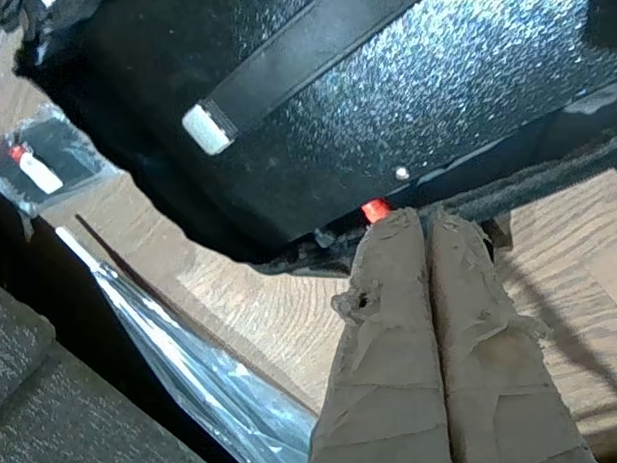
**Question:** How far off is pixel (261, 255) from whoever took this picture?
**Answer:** 0.377 meters

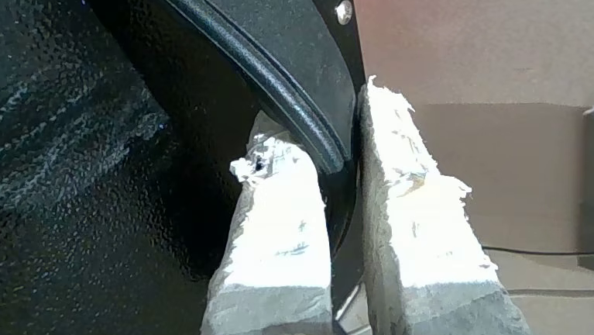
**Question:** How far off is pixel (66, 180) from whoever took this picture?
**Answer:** 0.114 meters

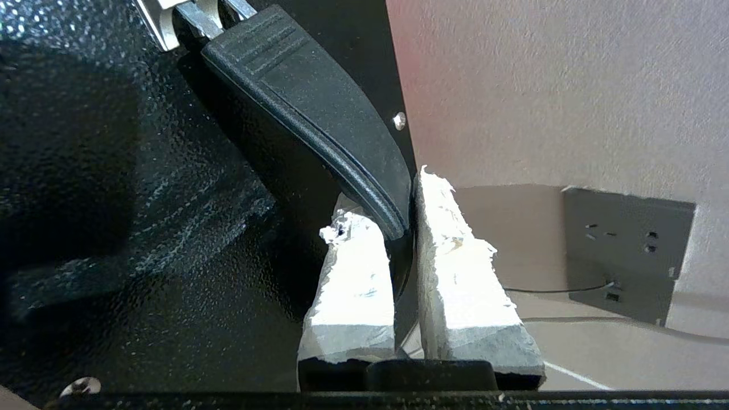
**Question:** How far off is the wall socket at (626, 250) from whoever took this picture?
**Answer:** 0.330 meters

